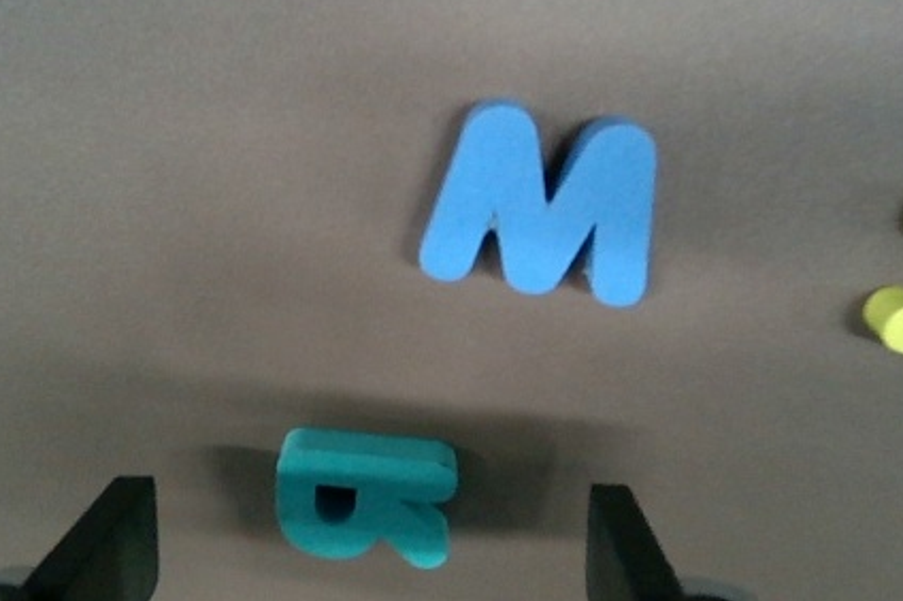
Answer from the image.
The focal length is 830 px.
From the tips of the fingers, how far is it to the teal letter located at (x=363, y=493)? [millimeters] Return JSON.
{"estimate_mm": 13}
